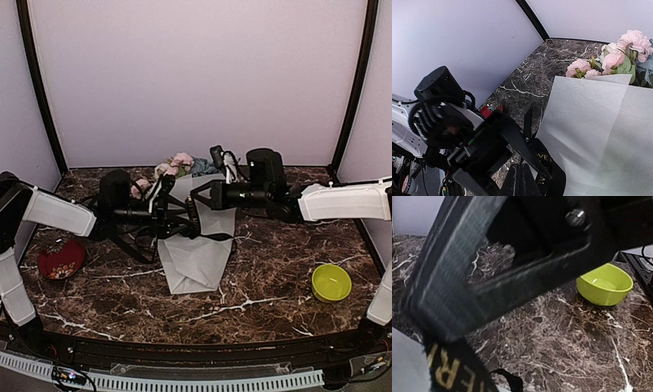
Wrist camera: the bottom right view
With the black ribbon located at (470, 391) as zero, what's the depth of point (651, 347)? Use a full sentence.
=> The distance from the camera to point (651, 347) minus the distance to the black ribbon located at (470, 391) comes out to 30.1 centimetres.
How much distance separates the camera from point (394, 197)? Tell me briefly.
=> Looking through the camera, point (394, 197) is about 66.1 centimetres away.
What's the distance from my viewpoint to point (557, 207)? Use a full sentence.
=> The distance from the camera to point (557, 207) comes out to 8.5 centimetres.
